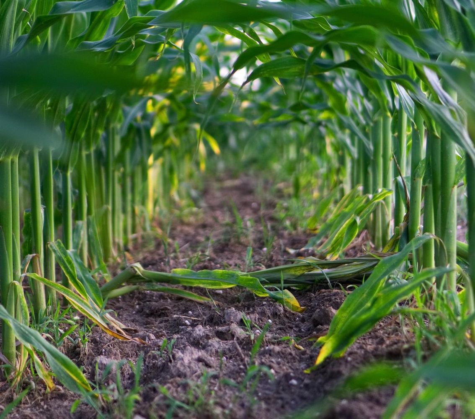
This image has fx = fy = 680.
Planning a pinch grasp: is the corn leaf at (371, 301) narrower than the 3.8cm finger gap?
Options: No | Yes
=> No
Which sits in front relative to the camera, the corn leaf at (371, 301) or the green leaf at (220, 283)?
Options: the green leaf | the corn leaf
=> the corn leaf
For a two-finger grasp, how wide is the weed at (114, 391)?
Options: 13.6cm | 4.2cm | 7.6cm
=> 7.6cm
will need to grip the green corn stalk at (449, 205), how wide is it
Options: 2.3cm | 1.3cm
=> 2.3cm
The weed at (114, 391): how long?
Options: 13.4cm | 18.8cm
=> 13.4cm
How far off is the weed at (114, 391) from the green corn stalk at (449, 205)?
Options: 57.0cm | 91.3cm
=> 57.0cm
